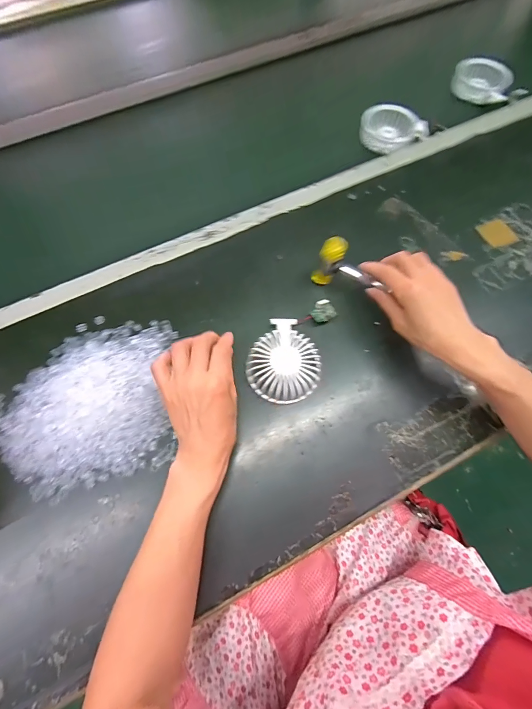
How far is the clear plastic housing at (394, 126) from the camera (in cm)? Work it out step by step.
Edge pixels: (358, 131), (429, 131)
Actual size ≈ 12.4 cm
Size in pixels = 429 − 358 = 71 px
Focal length ≈ 330 px
Distance from the camera = focal length × actual size ÷ size in pixels = 330 × 12.4 ÷ 71 = 57.6 cm
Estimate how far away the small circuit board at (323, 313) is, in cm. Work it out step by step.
Edge pixels: (311, 318), (333, 305)
Actual size ≈ 3.3 cm
Size in pixels = √((333 − 311)² + (318 − 305)²) = 26 px
Distance from the camera = focal length × actual size ÷ size in pixels = 330 × 3.3 ÷ 26 = 41.9 cm
